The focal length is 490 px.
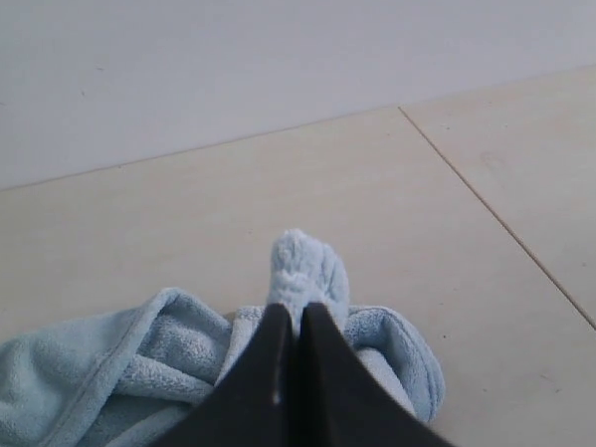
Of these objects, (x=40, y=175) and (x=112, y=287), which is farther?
(x=40, y=175)

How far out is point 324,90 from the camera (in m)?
0.609

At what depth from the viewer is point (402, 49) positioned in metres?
0.604

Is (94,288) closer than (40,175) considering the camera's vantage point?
Yes

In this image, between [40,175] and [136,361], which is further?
[40,175]

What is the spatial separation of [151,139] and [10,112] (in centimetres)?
14.4

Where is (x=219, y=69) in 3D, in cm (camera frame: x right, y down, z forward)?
(-8.8, -17.3, 54.7)

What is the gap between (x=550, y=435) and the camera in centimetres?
35.5

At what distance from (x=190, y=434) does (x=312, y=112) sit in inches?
23.19

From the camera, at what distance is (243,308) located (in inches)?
16.88

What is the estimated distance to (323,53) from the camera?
573 mm

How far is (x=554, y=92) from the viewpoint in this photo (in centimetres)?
68.2

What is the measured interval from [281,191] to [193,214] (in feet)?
0.328

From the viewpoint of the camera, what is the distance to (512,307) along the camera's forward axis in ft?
1.419

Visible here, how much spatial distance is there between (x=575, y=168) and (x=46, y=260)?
57.9 centimetres

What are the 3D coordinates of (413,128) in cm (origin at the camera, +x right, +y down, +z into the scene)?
(14.9, -12.2, 63.1)

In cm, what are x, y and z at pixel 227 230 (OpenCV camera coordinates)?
(-7.4, 0.7, 51.2)

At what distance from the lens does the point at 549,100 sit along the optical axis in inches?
26.30

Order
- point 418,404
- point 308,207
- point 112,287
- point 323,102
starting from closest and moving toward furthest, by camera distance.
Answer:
point 418,404
point 112,287
point 308,207
point 323,102

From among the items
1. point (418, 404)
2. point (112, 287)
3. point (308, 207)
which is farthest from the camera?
point (308, 207)

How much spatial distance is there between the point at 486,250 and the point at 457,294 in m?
0.065

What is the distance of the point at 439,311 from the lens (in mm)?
432

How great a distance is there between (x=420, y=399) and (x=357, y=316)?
0.230ft
